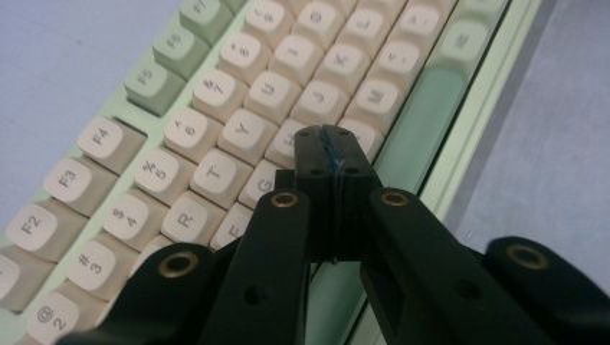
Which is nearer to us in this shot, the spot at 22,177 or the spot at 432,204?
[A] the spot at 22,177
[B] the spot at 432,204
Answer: B
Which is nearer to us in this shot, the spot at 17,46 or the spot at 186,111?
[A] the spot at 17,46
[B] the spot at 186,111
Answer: B
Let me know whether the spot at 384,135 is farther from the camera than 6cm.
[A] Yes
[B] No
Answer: A
